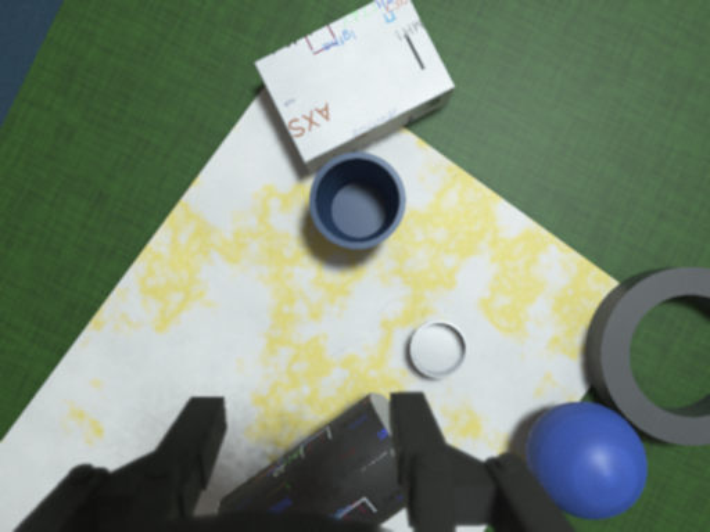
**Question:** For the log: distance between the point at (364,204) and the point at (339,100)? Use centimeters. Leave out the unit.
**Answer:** 6.9

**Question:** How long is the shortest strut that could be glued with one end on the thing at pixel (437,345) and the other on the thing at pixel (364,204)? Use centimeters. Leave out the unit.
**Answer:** 6.1

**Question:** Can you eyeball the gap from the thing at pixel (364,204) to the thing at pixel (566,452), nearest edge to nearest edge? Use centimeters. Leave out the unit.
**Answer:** 14.4

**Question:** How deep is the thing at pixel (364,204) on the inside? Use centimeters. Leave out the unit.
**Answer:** 4.5

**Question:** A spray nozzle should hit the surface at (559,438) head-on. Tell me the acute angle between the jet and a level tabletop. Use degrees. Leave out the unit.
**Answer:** 34

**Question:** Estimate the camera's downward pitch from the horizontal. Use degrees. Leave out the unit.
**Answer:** 88

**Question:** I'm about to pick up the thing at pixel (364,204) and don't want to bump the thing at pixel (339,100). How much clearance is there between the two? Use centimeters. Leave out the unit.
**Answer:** 1.1

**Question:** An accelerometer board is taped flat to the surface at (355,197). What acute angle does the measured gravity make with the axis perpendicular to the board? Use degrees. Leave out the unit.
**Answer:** 0

